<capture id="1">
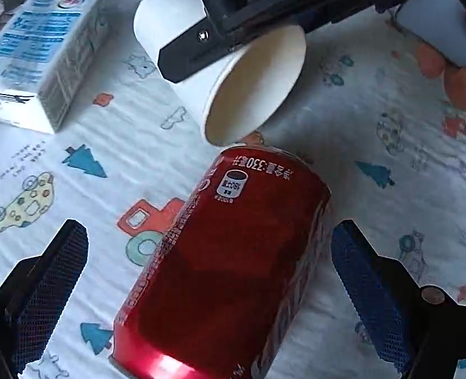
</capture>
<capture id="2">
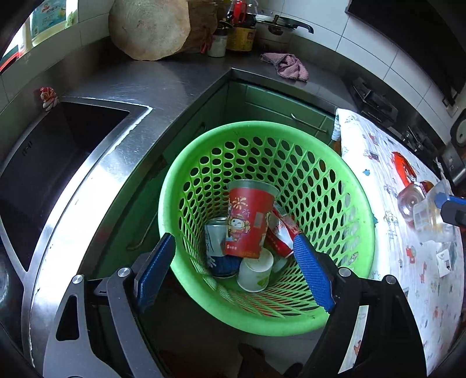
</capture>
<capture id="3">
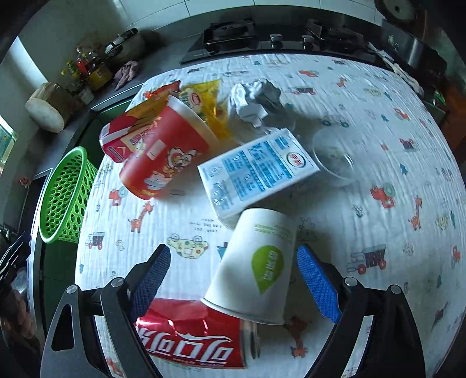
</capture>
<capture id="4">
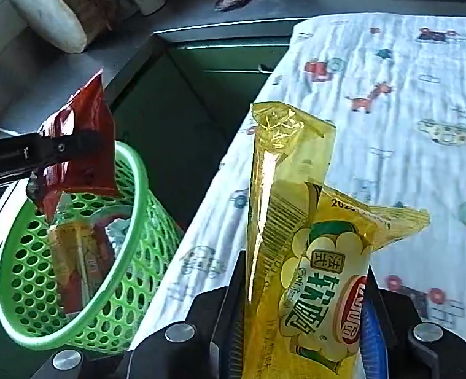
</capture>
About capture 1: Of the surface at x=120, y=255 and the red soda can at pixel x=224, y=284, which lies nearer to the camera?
red soda can at pixel x=224, y=284
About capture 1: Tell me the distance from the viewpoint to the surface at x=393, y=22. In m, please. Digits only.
0.327
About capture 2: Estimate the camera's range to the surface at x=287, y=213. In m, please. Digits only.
0.333
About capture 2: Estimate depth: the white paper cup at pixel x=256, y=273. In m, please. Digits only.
0.283
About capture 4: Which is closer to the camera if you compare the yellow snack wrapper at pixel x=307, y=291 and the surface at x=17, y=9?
yellow snack wrapper at pixel x=307, y=291
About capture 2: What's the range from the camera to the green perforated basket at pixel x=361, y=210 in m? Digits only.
0.206
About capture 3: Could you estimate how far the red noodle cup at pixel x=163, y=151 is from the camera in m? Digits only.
0.178
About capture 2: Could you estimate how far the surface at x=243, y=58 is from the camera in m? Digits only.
0.511
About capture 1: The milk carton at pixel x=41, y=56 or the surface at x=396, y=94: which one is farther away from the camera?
surface at x=396, y=94
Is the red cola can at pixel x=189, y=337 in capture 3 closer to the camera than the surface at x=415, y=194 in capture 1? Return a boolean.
True
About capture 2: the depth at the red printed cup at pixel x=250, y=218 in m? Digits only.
0.262
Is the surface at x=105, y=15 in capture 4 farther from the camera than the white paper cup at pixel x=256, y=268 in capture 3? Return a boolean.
True
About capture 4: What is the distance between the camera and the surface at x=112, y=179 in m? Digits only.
0.276
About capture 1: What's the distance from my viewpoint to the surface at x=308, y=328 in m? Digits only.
0.175
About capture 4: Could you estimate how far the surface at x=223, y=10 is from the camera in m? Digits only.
0.609
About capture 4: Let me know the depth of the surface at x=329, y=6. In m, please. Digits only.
0.475
